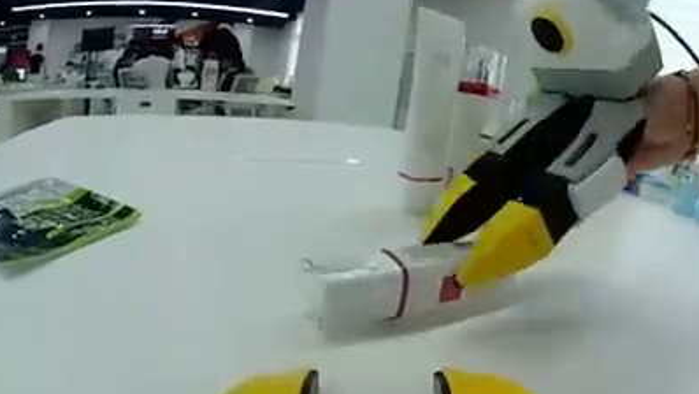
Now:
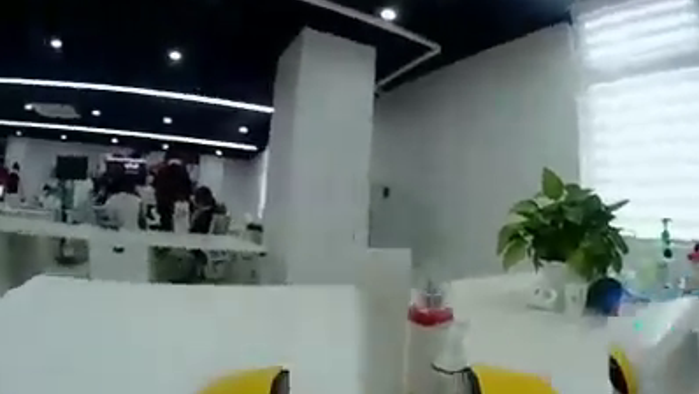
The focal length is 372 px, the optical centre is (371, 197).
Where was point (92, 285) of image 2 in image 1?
[117, 118]
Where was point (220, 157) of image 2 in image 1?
[251, 25]
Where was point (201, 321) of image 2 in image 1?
[234, 135]
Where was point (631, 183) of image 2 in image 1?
hidden
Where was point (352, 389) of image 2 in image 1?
[387, 183]
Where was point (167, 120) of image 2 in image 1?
out of view
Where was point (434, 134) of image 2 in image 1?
[474, 12]
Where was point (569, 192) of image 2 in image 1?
hidden
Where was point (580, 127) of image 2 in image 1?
hidden
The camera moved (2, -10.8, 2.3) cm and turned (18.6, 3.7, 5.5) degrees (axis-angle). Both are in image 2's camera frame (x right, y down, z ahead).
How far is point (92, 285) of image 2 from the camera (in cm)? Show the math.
In image 1: (117, 118)
Lens distortion: too large to triangulate
Estimated depth ≈ 70.6 cm
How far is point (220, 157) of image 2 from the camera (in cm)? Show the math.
In image 1: (251, 25)
Lens distortion: too large to triangulate
Estimated depth ≈ 473.5 cm
